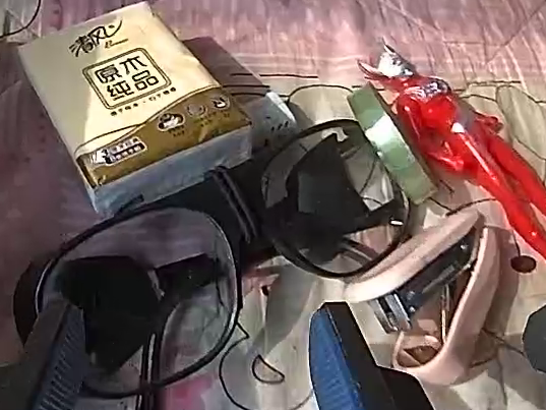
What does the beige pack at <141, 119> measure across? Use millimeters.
My estimate is 52 millimeters.
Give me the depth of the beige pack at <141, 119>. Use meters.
The beige pack at <141, 119> sits about 0.190 meters away.
